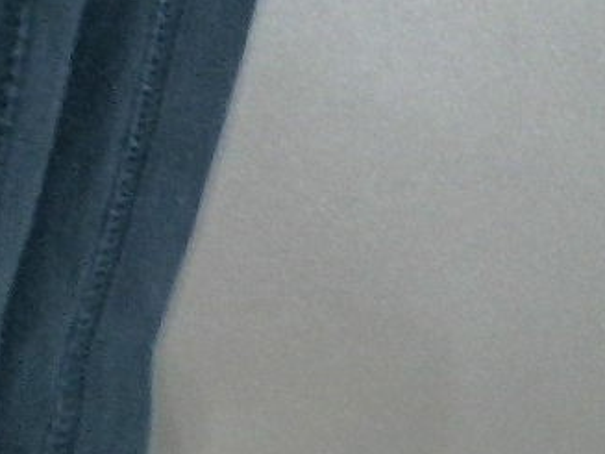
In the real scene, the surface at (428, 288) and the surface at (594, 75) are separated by 63 millimeters, point to point.
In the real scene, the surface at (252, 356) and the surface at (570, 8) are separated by 107 millimeters, point to point.
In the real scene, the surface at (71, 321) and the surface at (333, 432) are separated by 62 millimeters, point to point.
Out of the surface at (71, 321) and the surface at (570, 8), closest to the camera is the surface at (71, 321).
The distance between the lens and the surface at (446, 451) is 193 millimeters.
